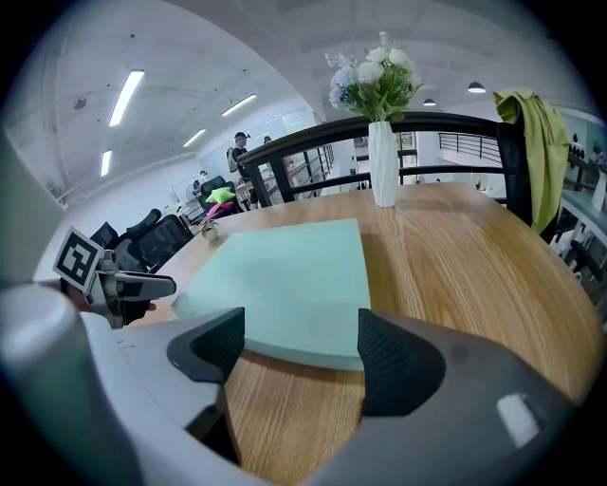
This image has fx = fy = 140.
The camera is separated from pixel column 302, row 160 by one hundred seventy-nine centimetres.
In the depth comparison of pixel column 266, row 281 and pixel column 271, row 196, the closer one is pixel column 266, row 281.
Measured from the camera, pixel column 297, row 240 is twenty-six centimetres away.
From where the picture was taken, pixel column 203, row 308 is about seventeen centimetres away.
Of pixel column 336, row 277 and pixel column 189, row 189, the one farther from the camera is pixel column 189, row 189.
